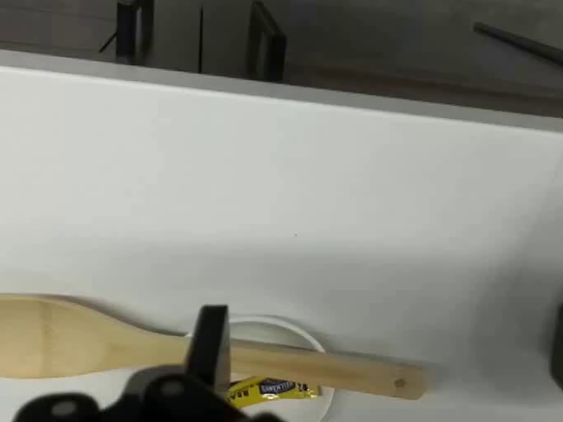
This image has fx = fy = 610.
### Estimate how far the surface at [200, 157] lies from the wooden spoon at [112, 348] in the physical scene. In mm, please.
127

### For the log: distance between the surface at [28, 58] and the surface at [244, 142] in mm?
124

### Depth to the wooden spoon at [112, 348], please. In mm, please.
362

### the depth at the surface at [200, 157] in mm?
346

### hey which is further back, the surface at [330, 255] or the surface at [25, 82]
surface at [330, 255]

